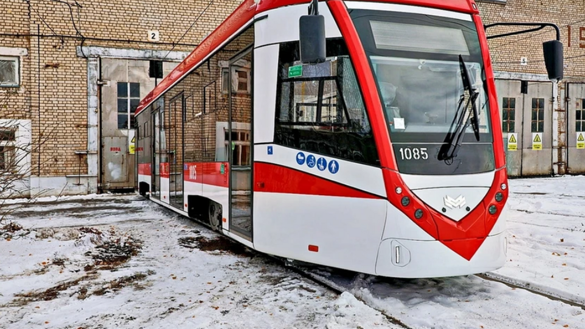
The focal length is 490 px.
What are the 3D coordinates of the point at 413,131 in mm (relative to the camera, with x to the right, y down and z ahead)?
(1078, -291, 4391)

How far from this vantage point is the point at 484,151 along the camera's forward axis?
181 inches

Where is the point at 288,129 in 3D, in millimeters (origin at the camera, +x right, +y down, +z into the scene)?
(-44, -360, 5000)

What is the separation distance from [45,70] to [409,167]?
48.1 ft

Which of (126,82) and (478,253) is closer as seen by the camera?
(478,253)

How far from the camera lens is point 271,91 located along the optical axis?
514 cm

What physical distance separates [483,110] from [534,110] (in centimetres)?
1808

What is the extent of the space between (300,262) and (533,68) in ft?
62.9

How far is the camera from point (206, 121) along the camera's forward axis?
714 cm

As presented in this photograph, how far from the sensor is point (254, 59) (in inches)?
214

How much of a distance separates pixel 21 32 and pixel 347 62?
14523mm

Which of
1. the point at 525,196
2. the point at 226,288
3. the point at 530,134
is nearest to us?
the point at 226,288

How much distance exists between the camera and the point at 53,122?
15539 mm

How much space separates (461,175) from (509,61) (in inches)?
725

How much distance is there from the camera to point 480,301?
430 cm

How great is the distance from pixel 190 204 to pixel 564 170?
18.3m

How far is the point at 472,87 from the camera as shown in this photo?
469cm

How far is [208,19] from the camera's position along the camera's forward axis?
17.3 m

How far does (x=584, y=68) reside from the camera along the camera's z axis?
21.7 metres

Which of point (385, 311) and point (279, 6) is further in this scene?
point (279, 6)

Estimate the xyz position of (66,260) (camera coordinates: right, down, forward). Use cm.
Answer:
(-281, 119, 611)

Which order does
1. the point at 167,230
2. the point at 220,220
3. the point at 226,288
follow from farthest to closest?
the point at 167,230
the point at 220,220
the point at 226,288

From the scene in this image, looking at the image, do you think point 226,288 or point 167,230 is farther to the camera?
point 167,230
